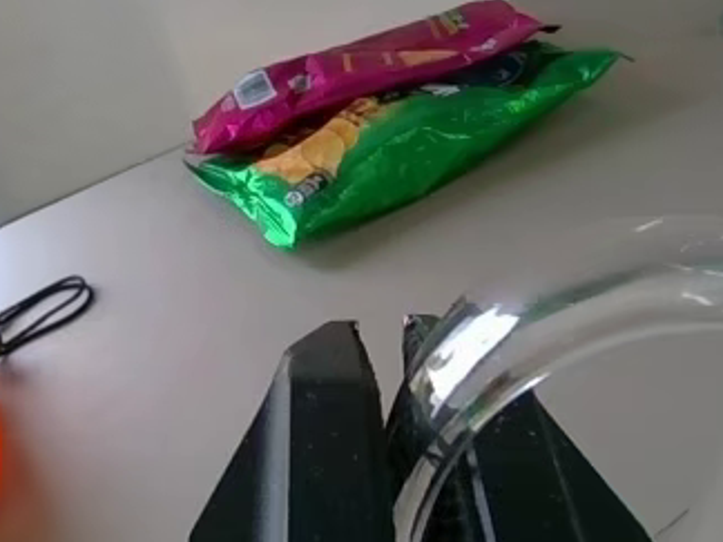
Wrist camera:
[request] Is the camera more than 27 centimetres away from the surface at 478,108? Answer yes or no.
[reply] yes
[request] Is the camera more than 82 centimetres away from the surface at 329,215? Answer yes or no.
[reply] no
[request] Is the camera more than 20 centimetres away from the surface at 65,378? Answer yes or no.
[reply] yes
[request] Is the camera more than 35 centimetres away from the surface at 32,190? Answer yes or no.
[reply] yes
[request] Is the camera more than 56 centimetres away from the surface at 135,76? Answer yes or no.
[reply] yes
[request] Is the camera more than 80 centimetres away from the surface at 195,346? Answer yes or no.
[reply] no
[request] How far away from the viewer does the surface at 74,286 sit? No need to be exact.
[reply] around 42 centimetres
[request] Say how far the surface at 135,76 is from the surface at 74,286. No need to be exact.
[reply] around 33 centimetres
